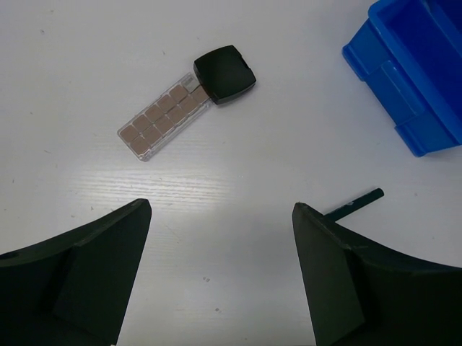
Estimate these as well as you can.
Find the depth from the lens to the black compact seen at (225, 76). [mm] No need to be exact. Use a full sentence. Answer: Seen from the camera, the black compact seen at (225, 76) lies at a depth of 365 millimetres.
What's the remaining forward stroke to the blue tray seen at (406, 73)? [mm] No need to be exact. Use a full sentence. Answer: Moving straight along its axis, the tool tip reaches the level of the blue tray seen at (406, 73) after 210 millimetres.
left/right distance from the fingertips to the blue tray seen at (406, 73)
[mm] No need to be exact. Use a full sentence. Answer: To line the gripper up with the blue tray seen at (406, 73), it needs to move 203 millimetres to the right.
